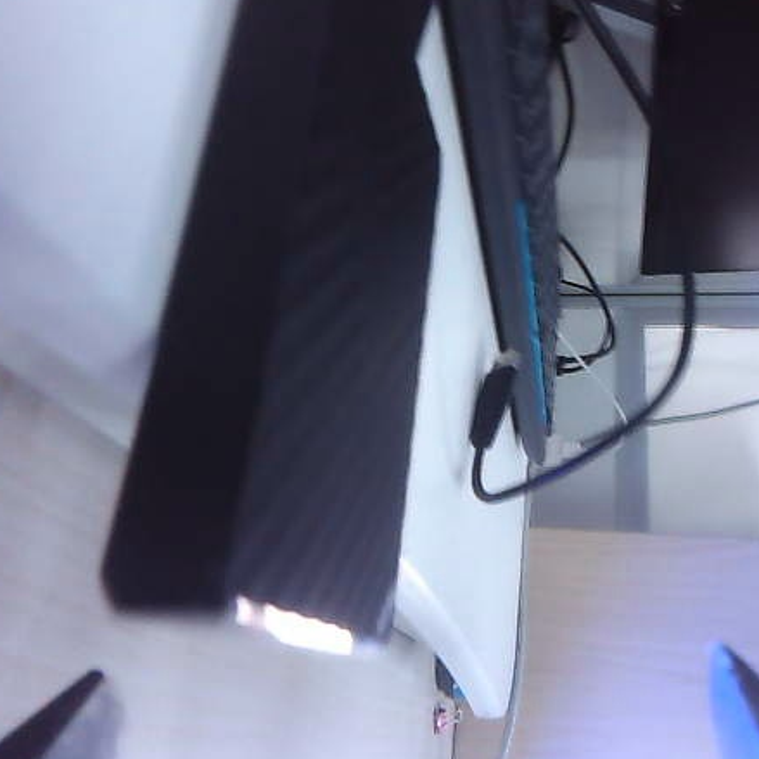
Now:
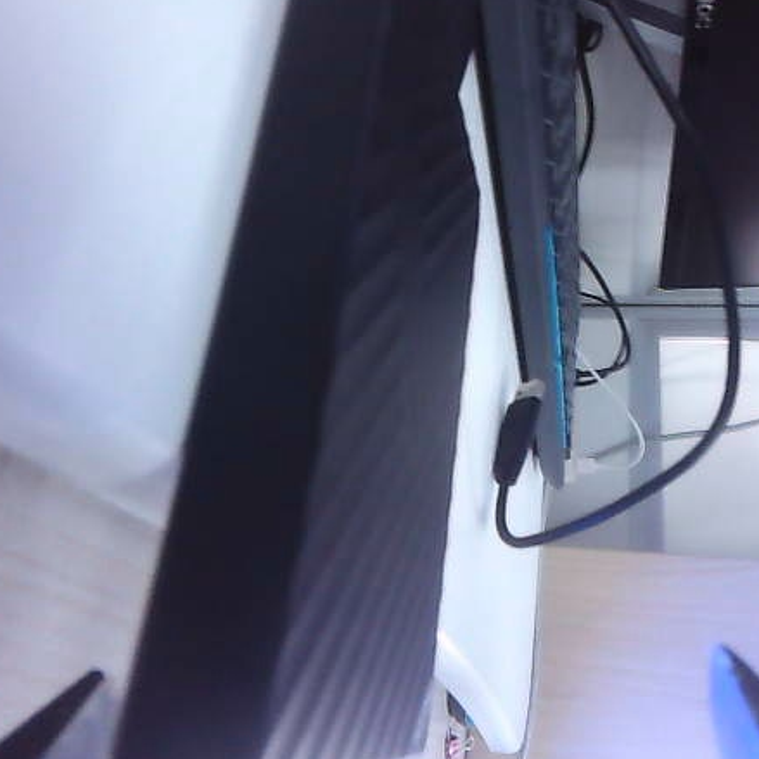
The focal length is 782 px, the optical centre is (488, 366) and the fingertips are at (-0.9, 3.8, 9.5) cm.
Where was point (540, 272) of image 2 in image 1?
[513, 244]
